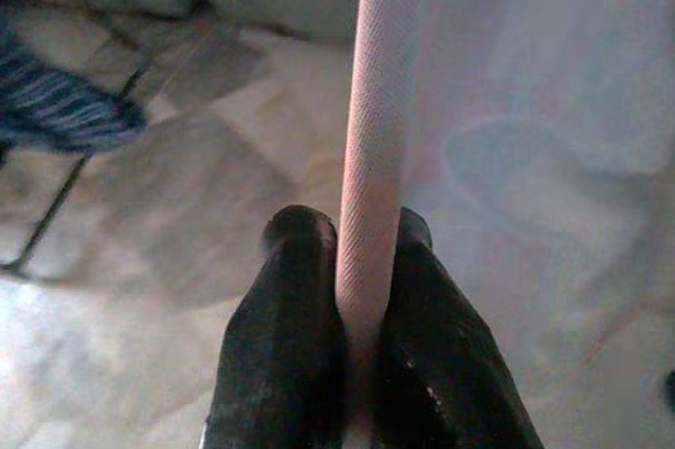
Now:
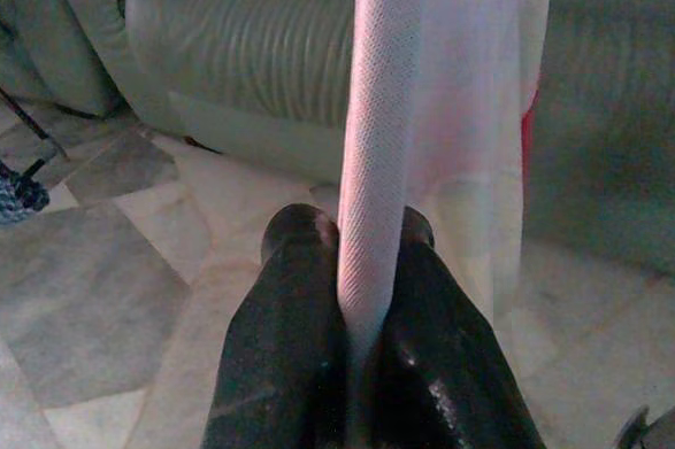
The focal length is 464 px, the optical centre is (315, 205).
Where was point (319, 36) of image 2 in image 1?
out of view
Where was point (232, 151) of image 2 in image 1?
[327, 34]
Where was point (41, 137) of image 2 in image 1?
[133, 47]
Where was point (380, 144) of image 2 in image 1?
moved
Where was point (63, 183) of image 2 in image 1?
[162, 92]
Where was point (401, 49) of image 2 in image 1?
moved
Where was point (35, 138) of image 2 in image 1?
[127, 50]
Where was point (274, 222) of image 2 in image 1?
on the gripper
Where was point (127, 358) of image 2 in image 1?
[249, 261]
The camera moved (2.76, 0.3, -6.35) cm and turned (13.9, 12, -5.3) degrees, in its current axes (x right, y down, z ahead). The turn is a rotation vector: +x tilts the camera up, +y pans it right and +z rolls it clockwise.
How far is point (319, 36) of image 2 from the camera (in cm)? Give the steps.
Match in image 1: out of view, so can't triangulate
Estimated depth ~ 63.5 cm
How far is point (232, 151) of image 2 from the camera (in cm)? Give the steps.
Match in image 1: (327, 34)
Lens distortion: small
With the camera's turn undone = (327, 34) rotated by (-13.9, -12, 5.3) degrees = (241, 150)
Shift in x = 241 - 232 = 9 px, too small to triangulate
Estimated depth ~ 90.8 cm
